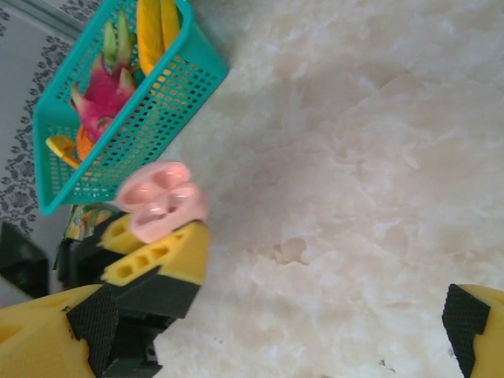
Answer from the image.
sideways and vertical correction to aim the gripper at the basket seen at (190, 70) (inches)?
Answer: Left 4.3 in / up 0.1 in
How far in front of the tool tip does the pink charging case seen at (160, 195) sit along the gripper's axis, ignoring sideways offset (inches)?
Answer: 4.9 in
Along the gripper's pointing direction, how far is the fingertip plane from the basket seen at (190, 70) (inches)?
Answer: 14.5 in
Right or left: which way to slide the gripper toward the pink charging case seen at (160, 195)?
Answer: Left
